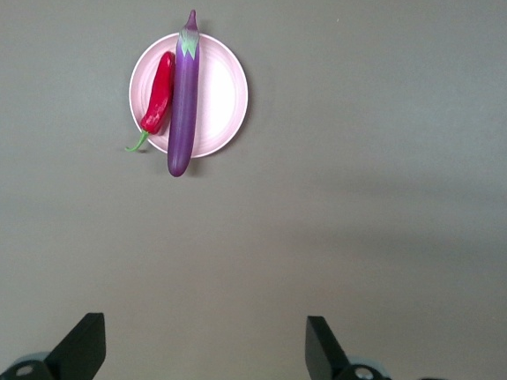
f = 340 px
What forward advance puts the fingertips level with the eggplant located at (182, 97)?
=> 37.9 cm
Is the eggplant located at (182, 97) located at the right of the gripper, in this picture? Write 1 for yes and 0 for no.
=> 0
